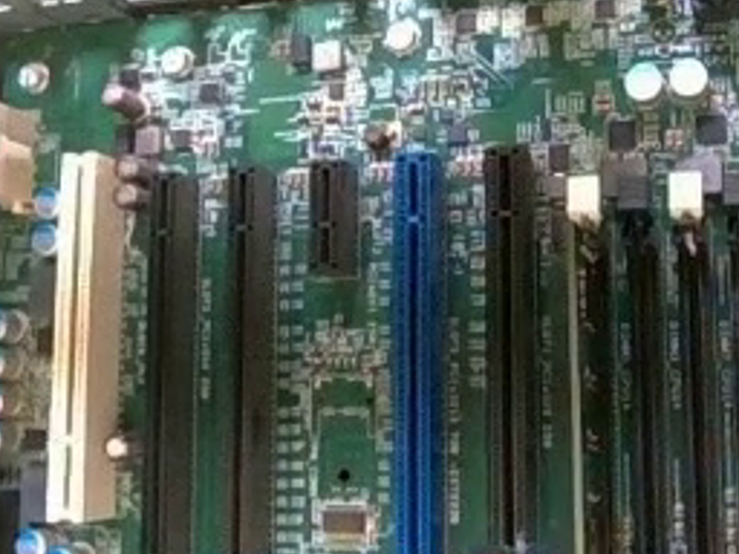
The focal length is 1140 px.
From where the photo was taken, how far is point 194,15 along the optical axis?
282 mm

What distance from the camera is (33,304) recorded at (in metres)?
0.282

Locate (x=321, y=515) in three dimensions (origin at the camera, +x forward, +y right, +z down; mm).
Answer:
(255, -10, 53)

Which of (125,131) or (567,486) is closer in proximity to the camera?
(567,486)

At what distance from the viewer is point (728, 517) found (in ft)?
0.731

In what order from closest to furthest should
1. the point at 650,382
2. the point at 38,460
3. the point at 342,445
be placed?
the point at 650,382 → the point at 342,445 → the point at 38,460

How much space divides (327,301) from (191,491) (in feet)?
0.178

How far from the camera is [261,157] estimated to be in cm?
27.1

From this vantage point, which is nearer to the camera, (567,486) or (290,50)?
(567,486)

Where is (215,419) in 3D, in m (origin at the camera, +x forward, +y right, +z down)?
(0.266, -0.035, 0.033)

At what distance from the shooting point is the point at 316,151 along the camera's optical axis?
26.6 cm

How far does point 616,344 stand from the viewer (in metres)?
0.235

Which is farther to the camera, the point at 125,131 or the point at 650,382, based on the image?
the point at 125,131

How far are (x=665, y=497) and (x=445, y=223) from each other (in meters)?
0.075

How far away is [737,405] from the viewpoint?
8.83 inches

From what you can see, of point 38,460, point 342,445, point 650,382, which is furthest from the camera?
point 38,460

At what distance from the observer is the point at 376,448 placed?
0.253 meters

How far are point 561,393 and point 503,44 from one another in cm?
7.9

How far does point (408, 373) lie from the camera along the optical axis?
0.242 metres

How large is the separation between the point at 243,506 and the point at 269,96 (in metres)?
0.096

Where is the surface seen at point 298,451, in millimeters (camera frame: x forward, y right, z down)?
(259, -16, 39)

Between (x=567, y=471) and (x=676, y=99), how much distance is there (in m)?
0.081

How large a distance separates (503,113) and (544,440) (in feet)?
0.237
